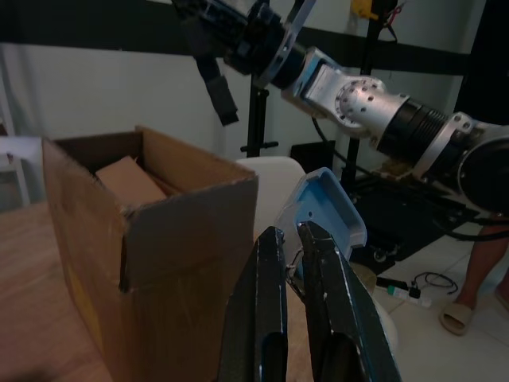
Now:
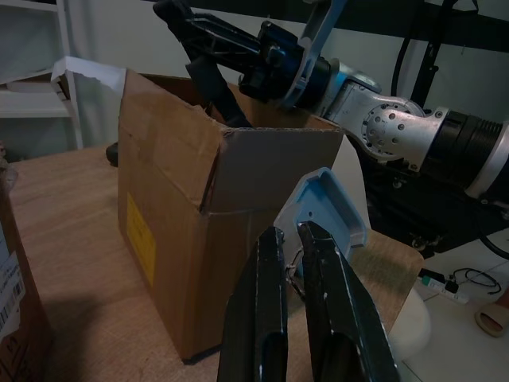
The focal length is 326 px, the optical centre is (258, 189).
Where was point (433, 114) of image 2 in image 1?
moved
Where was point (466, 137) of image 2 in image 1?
moved
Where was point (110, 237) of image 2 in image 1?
[60, 300]
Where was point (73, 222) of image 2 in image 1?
[17, 290]
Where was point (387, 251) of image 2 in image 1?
hidden
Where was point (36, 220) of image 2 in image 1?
out of view
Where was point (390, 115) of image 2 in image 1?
moved
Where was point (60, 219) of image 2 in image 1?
[2, 288]
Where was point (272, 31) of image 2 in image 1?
moved
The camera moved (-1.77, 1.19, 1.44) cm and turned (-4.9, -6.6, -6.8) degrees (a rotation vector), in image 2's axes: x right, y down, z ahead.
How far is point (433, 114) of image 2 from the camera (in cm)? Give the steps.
Match in image 1: it moved, so can't triangulate
Depth by eye: about 28.0 cm
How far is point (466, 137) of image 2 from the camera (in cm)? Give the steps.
Match in image 1: it moved, so can't triangulate
Depth by eye: about 26.2 cm
